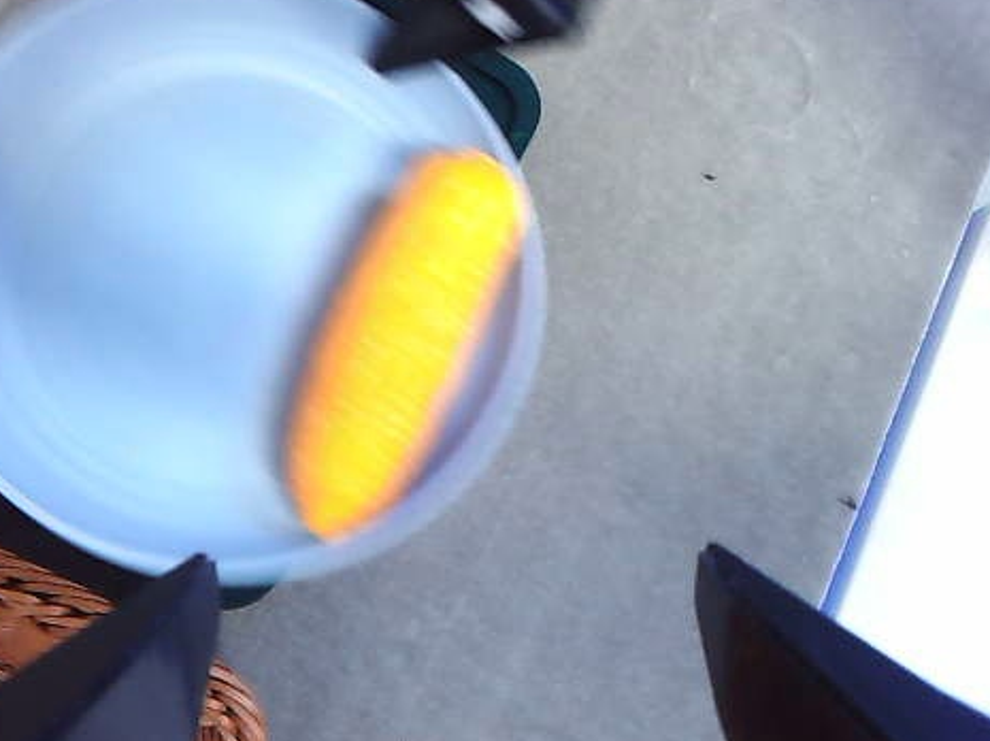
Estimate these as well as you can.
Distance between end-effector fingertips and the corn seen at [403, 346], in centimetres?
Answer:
Around 23.3 centimetres to the corn seen at [403, 346].
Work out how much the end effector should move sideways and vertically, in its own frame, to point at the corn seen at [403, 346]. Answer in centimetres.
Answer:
Shift 2.2 centimetres to the left and 5.4 centimetres down.
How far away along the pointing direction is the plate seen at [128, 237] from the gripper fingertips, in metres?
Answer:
Something like 0.252 metres.
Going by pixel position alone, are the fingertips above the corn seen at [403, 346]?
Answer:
No.
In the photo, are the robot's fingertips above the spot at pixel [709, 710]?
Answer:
Yes.
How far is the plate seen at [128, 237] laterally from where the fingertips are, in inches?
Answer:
5.0 inches to the left.
